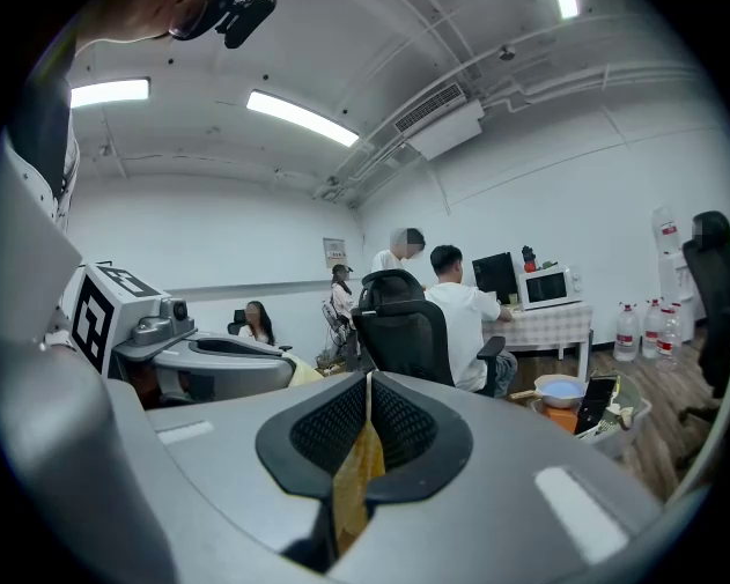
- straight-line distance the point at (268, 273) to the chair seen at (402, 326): 7.7 feet
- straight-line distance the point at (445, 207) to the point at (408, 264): 3.5 feet
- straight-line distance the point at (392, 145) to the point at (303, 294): 8.7 feet
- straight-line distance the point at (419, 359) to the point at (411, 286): 0.9 feet
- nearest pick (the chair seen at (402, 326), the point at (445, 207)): the chair seen at (402, 326)
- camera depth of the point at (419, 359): 2.1 feet
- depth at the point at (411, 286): 2.1 feet
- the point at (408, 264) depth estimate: 9.3 feet
